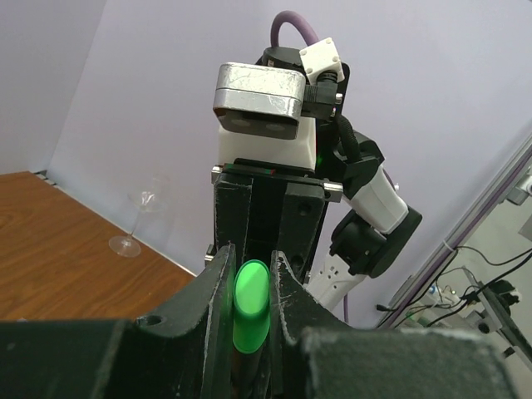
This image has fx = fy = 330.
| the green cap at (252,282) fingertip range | 3cm |
